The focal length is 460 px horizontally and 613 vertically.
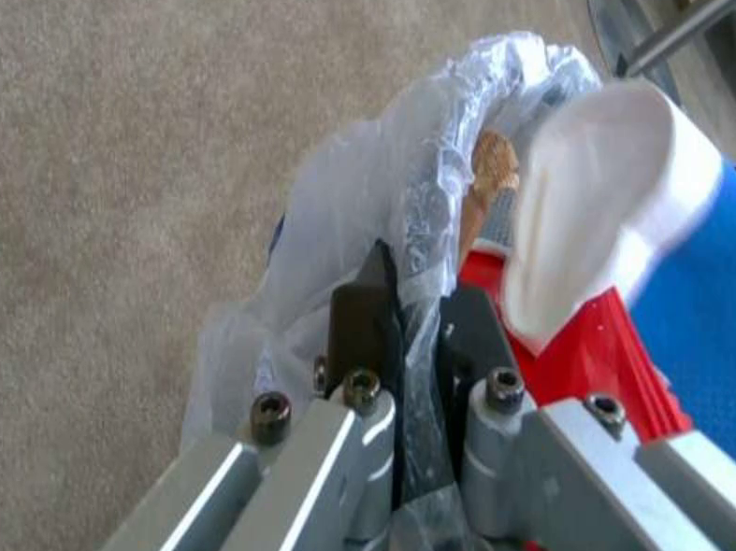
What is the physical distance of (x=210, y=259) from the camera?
48.3 centimetres

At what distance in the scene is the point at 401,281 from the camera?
0.113m

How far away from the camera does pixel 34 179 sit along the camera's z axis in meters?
0.395

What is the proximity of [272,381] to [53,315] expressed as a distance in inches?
13.43

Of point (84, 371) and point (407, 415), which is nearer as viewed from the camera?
point (407, 415)

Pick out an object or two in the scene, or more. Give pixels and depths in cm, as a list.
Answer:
- bag [353, 185]: 14.7 cm

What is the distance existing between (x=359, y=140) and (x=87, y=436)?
0.364 m

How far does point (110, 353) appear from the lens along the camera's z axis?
41.0 cm

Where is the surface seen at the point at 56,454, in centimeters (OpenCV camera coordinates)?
(-26.1, 11.2, 37.1)

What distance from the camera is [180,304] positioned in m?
0.453

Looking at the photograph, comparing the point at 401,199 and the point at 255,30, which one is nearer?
the point at 401,199

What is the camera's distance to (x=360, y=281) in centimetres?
11.7

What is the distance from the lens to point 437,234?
4.49 inches

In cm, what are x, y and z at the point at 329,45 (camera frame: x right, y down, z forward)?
(-5.7, -25.5, 67.1)

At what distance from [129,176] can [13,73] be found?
11.5cm

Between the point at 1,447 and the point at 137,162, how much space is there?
0.223 metres

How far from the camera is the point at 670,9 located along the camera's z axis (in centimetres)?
180.2
